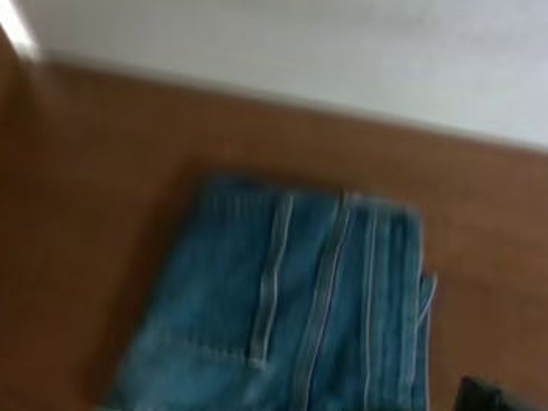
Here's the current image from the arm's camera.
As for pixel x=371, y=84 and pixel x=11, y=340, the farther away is pixel x=371, y=84.
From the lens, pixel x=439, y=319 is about 46.1 cm away.
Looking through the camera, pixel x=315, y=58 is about 50.0 cm away.
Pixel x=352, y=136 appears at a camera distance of 54.8 cm.
